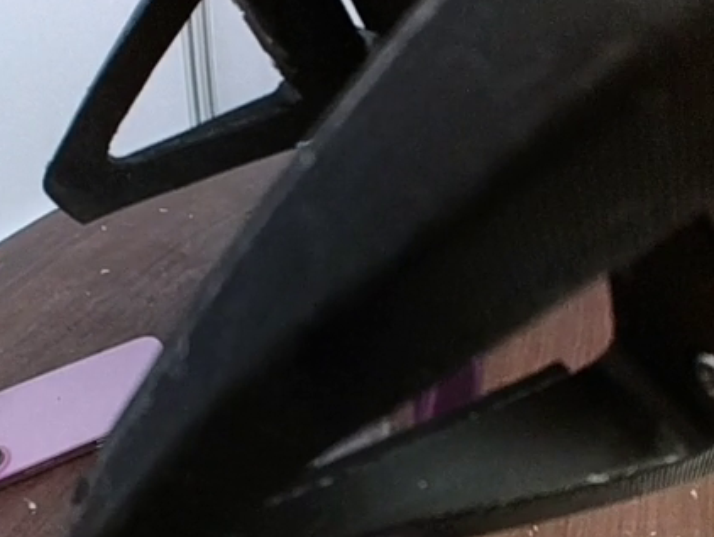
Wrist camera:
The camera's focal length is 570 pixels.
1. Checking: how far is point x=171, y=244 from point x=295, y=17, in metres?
It comes to 0.364 m.
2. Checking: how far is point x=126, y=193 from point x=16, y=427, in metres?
It comes to 0.217 m.
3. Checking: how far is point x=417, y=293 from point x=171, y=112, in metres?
It comes to 0.778 m.
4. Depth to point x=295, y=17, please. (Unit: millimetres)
It's roughly 122 mm from the lens.
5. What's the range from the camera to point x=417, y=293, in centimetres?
About 3.1 cm from the camera.
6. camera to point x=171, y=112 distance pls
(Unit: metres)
0.734 m or so.
